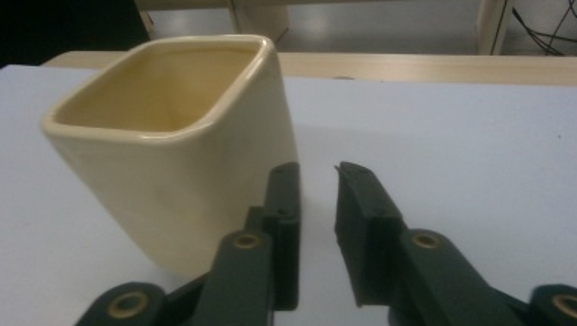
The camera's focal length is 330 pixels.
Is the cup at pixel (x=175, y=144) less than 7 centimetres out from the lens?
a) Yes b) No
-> b
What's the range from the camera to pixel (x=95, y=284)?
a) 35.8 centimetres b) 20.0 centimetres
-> b
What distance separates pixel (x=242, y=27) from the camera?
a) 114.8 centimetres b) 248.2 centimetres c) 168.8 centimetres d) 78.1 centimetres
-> c
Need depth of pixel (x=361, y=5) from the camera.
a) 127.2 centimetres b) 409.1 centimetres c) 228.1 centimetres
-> c
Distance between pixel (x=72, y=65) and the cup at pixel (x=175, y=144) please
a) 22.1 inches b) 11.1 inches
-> a
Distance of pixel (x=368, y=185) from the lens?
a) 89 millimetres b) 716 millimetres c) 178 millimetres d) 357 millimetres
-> a
